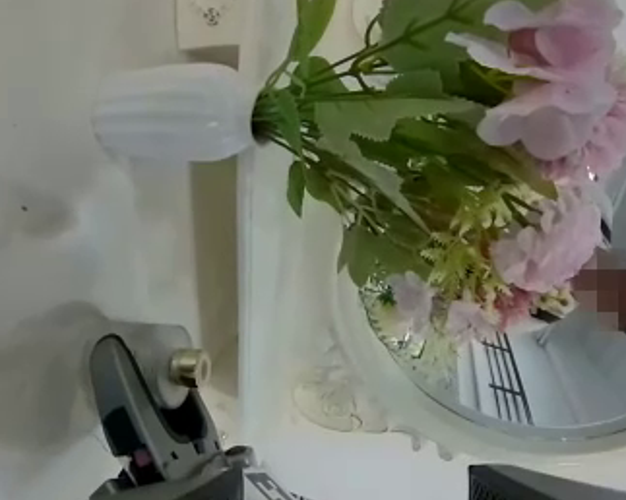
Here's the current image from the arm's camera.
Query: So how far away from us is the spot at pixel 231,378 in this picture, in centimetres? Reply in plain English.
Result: The z-distance from the camera to the spot at pixel 231,378 is 35.2 cm.
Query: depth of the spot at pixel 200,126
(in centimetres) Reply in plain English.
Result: The camera sees the spot at pixel 200,126 at a depth of 15.9 cm.
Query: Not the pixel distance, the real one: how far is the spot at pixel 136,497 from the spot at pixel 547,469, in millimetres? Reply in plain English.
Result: The 3D distance between the spot at pixel 136,497 and the spot at pixel 547,469 comes to 582 mm.
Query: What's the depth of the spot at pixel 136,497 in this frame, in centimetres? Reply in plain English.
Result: The estimated depth of the spot at pixel 136,497 from the camera is 5.0 cm.
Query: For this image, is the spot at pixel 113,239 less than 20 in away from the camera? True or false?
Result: True
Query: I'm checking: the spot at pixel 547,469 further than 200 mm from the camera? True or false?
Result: True
